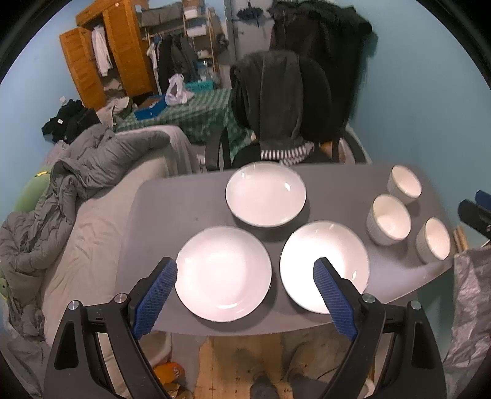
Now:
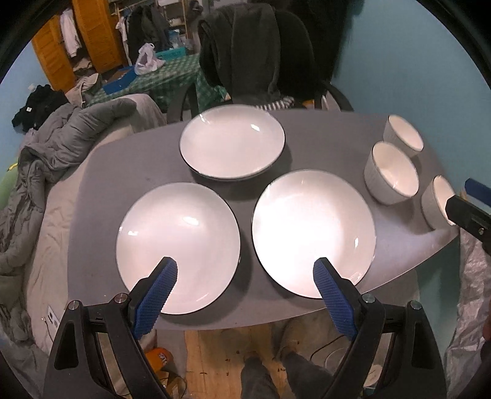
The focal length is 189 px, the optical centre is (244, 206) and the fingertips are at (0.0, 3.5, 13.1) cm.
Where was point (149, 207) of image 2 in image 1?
[201, 243]
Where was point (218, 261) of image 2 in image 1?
[254, 286]
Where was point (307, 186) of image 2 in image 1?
[320, 234]
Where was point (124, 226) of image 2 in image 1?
[181, 256]
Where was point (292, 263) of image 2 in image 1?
[306, 289]
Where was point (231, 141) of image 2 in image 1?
[265, 195]
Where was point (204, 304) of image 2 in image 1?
[240, 316]
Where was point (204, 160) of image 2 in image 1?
[245, 209]
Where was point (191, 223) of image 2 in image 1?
[234, 257]
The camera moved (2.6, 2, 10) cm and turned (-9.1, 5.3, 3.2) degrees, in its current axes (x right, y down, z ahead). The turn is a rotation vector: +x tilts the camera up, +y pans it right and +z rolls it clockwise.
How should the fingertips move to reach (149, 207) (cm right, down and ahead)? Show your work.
Same point in image 1: (201, 243)
Lens distortion: too large to triangulate
Estimated depth: about 24.8 cm
Right of the camera: about -13.8 cm
Down from the camera: about 0.2 cm
Offset = (right, down, depth) - fingertips = (-13.8, 0.2, 24.8) - (0.0, 3.5, 13.1) = (-13.8, -3.3, 11.7) cm
Between the fingers? no
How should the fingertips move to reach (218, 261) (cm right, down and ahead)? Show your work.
Same point in image 1: (254, 286)
Lens distortion: too large to triangulate
Estimated depth: about 21.9 cm
Right of the camera: about -3.1 cm
Down from the camera: about 6.6 cm
Offset = (right, down, depth) - fingertips = (-3.1, 6.6, 21.9) - (0.0, 3.5, 13.1) = (-3.1, 3.1, 8.8) cm
Between the fingers? no
